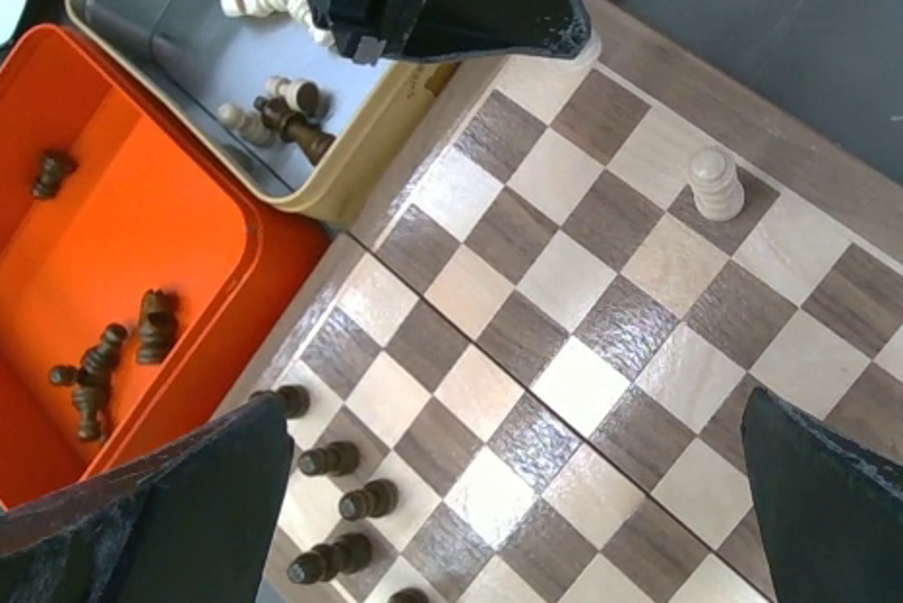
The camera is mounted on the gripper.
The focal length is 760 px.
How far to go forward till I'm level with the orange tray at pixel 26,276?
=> 21.2 cm
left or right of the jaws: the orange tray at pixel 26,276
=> left
